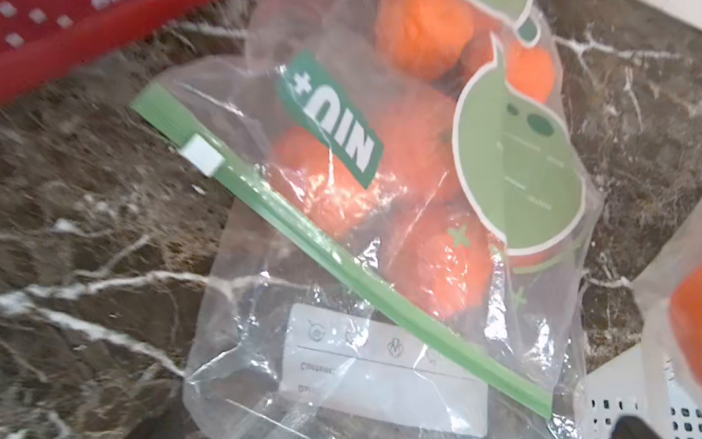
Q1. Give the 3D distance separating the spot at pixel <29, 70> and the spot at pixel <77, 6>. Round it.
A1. Approx. 4 centimeters.

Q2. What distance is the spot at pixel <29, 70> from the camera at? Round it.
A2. Approx. 28 centimeters.

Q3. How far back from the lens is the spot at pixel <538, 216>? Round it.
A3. Approx. 31 centimeters.

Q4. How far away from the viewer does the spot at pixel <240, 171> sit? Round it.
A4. Approx. 24 centimeters.

